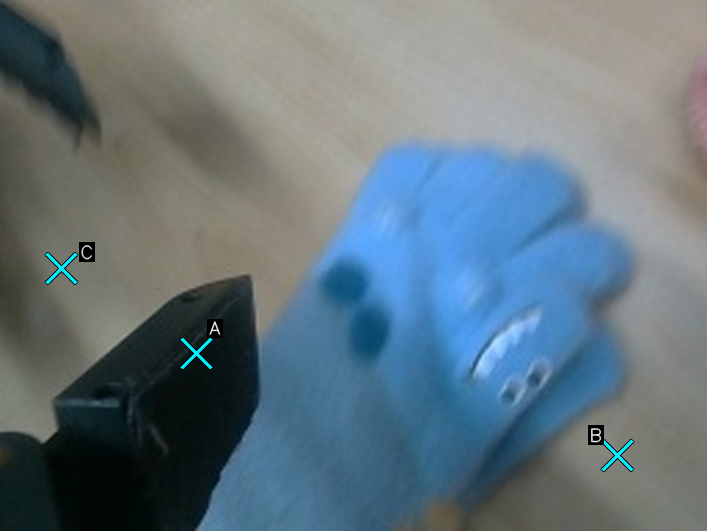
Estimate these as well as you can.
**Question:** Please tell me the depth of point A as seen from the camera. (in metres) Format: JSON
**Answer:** {"answer_m": 0.080}

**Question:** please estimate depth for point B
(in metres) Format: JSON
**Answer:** {"answer_m": 0.143}

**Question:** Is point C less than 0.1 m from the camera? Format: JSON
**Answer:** {"answer": false}

